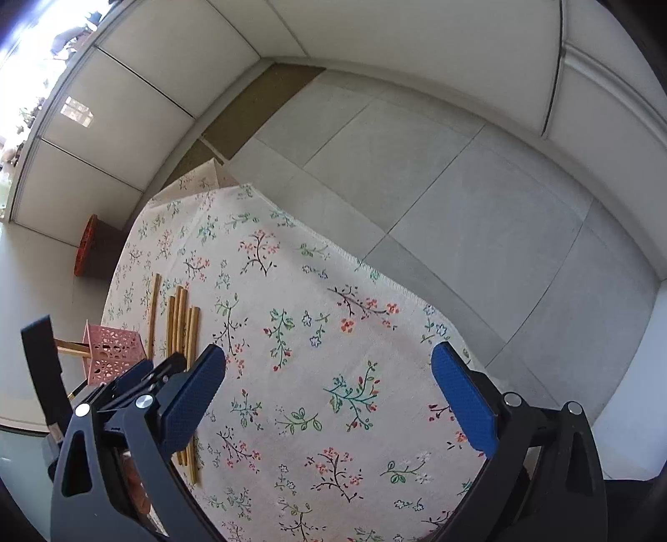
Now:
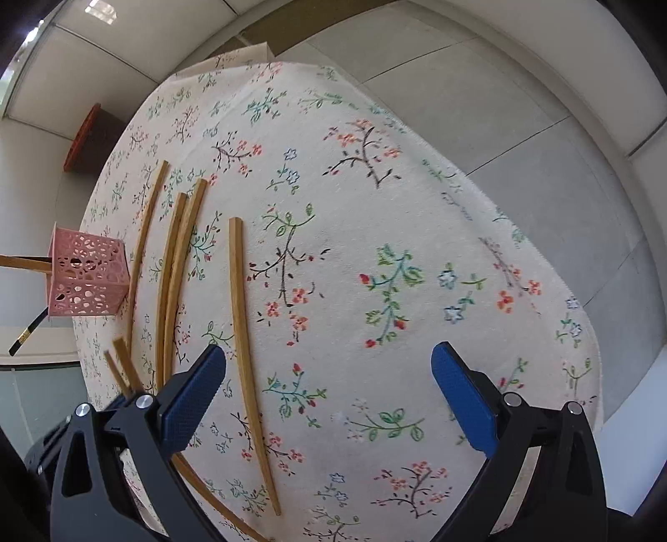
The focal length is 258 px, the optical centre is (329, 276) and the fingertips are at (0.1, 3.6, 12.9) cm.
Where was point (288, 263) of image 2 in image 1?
[230, 330]
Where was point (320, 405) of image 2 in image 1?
[260, 414]
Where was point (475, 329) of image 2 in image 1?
[330, 348]
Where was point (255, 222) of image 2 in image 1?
[212, 309]
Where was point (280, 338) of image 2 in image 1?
[233, 376]
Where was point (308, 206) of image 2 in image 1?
[235, 295]
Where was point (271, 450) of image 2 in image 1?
[242, 455]
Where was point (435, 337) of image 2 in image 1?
[308, 357]
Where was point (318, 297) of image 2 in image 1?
[246, 347]
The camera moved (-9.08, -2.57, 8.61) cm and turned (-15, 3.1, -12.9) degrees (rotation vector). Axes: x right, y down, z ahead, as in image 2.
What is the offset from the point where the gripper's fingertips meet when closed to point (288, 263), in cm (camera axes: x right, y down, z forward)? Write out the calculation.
Same point in image 1: (230, 330)
Lens distortion: too large to triangulate
Depth ≈ 15.3 cm
Right of the camera = (x - centre x) × depth / focal length = (288 - 329) × 15.3 / 258 = -2.4 cm
Down from the camera = (y - centre y) × depth / focal length = (263 - 276) × 15.3 / 258 = -0.8 cm
From the fingertips = (right, down, depth) - fingertips = (-2.4, -0.8, 15.3) - (0.1, 3.6, 12.9) = (-2.5, -4.4, 2.4) cm
Would the fingertips close on that exact spot? no
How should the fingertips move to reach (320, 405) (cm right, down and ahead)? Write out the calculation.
Same point in image 1: (260, 414)
Lens distortion: too large to triangulate
Depth ≈ 14.0 cm
Right of the camera ≈ -0.5 cm
Down from the camera ≈ 7.7 cm
From the fingertips = (right, down, depth) - fingertips = (-0.5, 7.7, 14.0) - (0.1, 3.6, 12.9) = (-0.6, 4.1, 1.1) cm
Would the fingertips close on that exact spot? no
